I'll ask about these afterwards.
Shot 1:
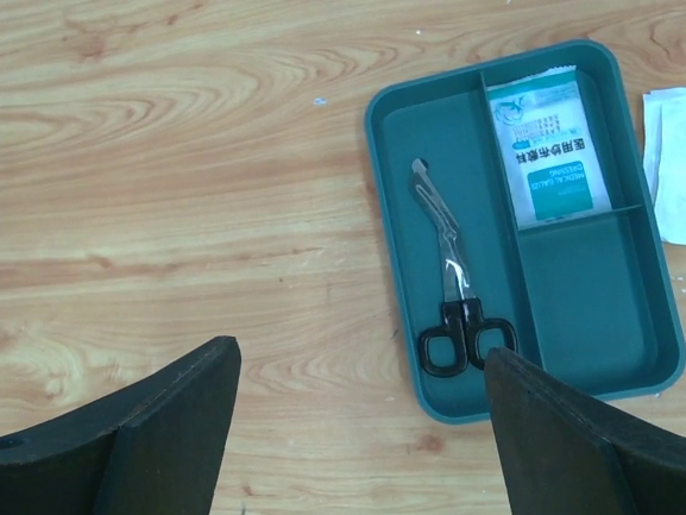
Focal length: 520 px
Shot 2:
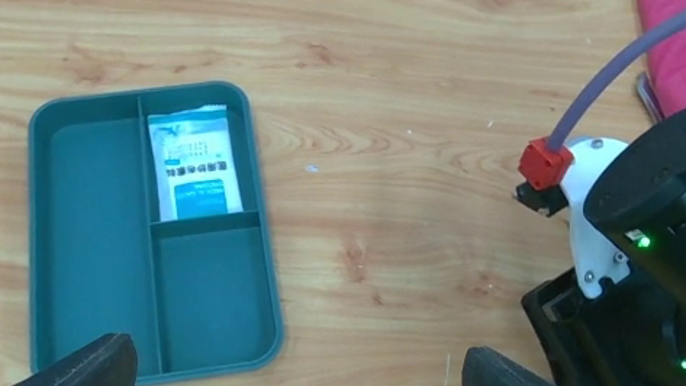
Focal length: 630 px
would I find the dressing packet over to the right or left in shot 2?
Left
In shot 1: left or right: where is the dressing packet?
Right
